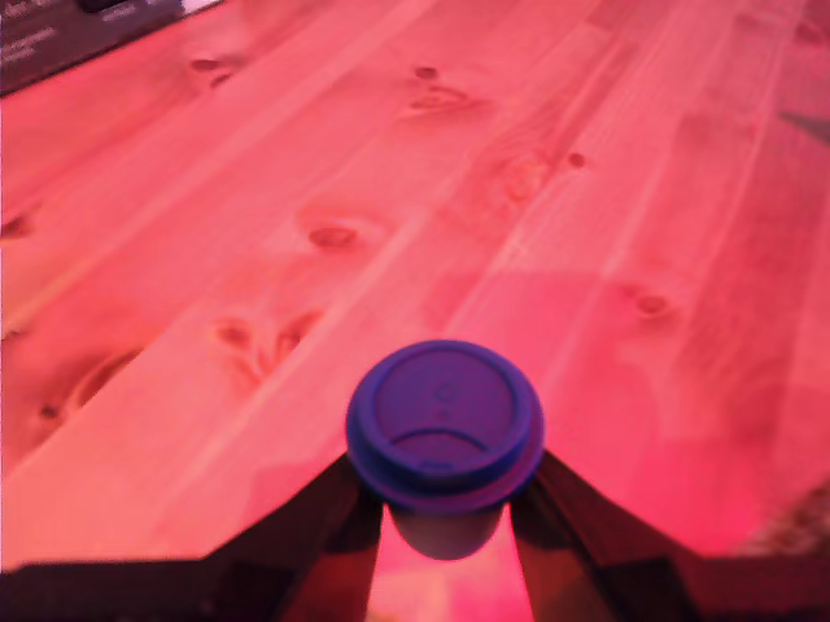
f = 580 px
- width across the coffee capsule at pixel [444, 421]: 35 mm
